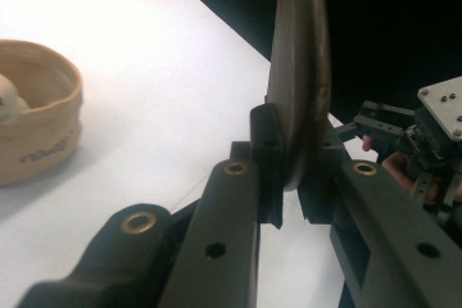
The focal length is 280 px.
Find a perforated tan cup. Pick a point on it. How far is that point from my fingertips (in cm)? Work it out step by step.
Where the fingertips would meet: pixel (277, 142), depth ≈ 10.8 cm
Perforated tan cup: pixel (36, 140), depth ≈ 19.2 cm
Forward = object depth - fingertip depth = 19.2 - 10.8 = 8.4 cm
Right of the fingertips ≈ -16.4 cm
Down from the fingertips ≈ -0.5 cm
Distance = sqrt(forward^2 + right^2 + down^2) = sqrt(8.4^2 + (-16.4)^2 + (-0.5)^2) = 18.4 cm
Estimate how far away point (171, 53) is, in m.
0.40
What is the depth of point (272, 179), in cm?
8.8
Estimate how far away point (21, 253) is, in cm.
19.4
